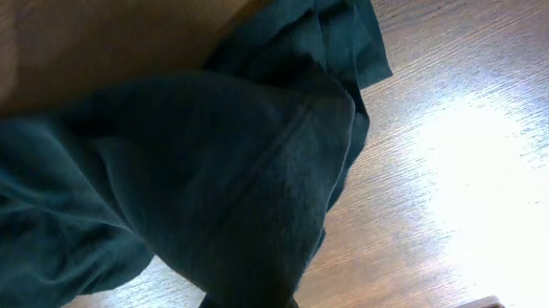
Query: Depth estimate for the spot at pixel <124, 43>, please. A rough figure will do. Reply in plain English.
Result: 28 cm from the camera.
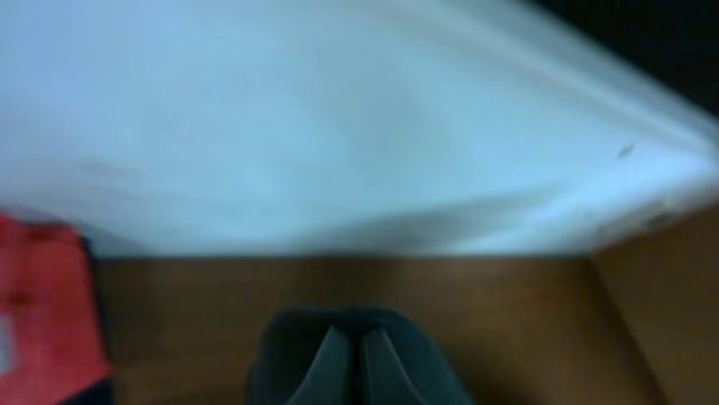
Query: Depth estimate for the spot at pixel <162, 199>, please. A rough figure will do. Reply in plain English.
Result: 33 cm from the camera.
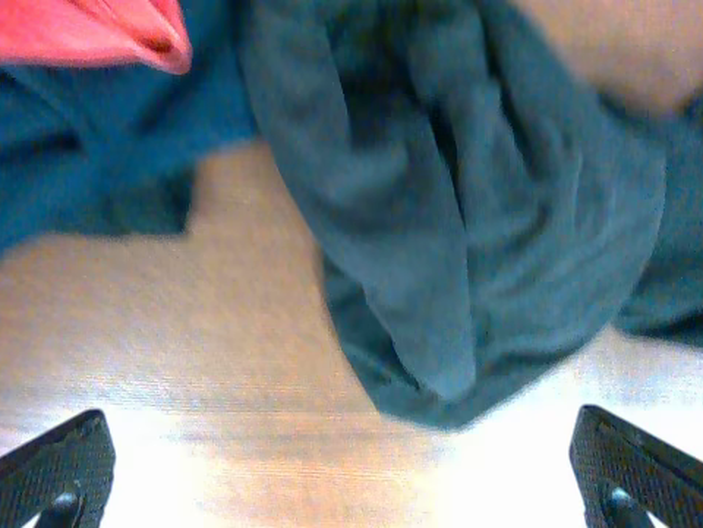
Query: Depth estimate for the spot at pixel <216, 380>, please. A rough figure will do. Reply in plain English.
Result: 32 cm from the camera.
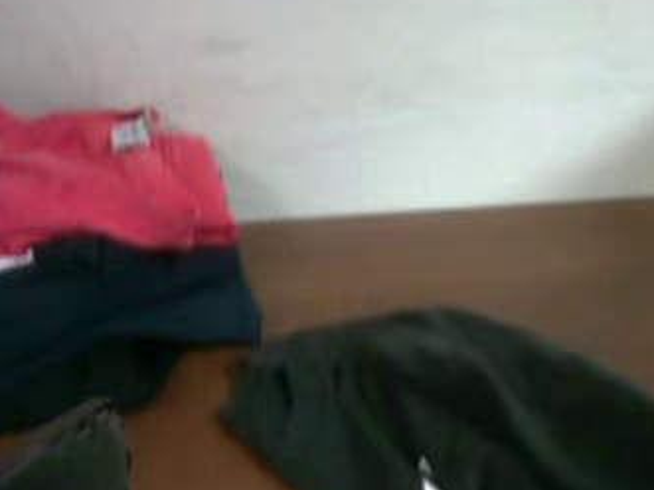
Query: Depth estimate for the spot at pixel <382, 340>, please. A rough figure will do. Reply in plain English.
Result: 42 cm from the camera.
